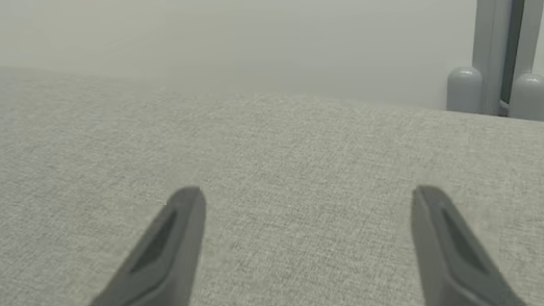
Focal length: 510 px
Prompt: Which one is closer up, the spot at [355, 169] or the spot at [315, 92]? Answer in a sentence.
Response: Comparing the spot at [355, 169] and the spot at [315, 92], the smaller distance from the camera belongs to the spot at [355, 169].

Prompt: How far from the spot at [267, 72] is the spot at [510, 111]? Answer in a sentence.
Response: The actual distance between the spot at [510, 111] and the spot at [267, 72] is close to 322 mm.

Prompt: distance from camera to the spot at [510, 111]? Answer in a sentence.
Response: The scene depth at the spot at [510, 111] is 580 mm.

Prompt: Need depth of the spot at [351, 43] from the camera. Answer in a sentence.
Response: The spot at [351, 43] is at a depth of 636 mm.

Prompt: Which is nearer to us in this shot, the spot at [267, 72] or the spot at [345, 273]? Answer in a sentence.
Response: Looking at the spot at [267, 72] and the spot at [345, 273], the camera sits closer to the spot at [345, 273].

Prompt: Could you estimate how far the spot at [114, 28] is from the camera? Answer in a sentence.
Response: The distance between the lens and the spot at [114, 28] is 809 mm.

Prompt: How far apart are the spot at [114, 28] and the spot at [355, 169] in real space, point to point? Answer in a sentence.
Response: The direct distance between the spot at [114, 28] and the spot at [355, 169] works out to 659 mm.

